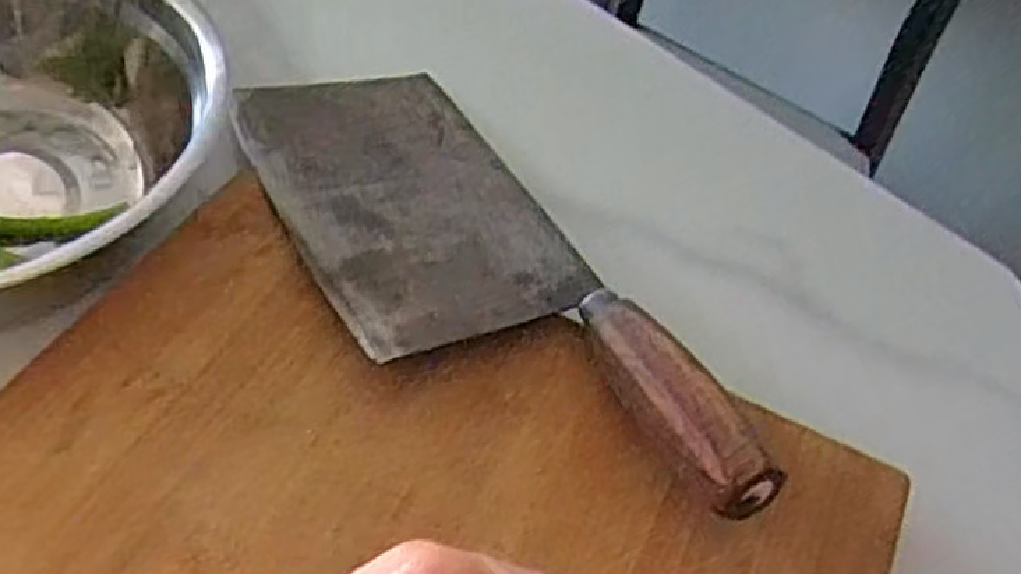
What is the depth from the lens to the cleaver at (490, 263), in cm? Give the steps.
Opposite edges: (316, 83), (724, 517)
Actual size parallel to the image plane ≈ 23.3 cm
Size in the image = sqrt((724 - 316)^2 + (517 - 83)^2) = 596 px
Focal length ≈ 950 px
Depth = focal length * actual size / size in the image = 950 * 23.3 / 596 = 37.1 cm
